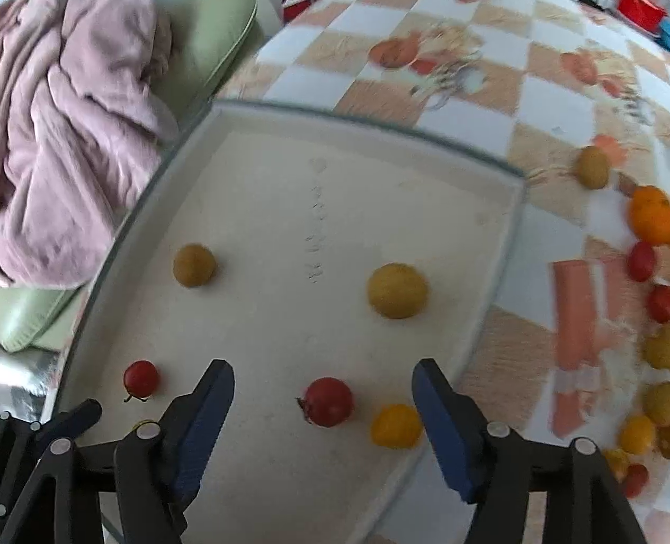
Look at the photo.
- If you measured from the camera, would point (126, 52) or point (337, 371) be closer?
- Point (337, 371)
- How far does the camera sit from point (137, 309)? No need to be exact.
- 19cm
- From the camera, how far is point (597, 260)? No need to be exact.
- 14cm
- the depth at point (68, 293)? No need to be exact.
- 48cm
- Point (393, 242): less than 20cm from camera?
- Yes
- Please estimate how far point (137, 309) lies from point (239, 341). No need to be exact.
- 9cm
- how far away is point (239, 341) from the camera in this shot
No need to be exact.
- 17cm
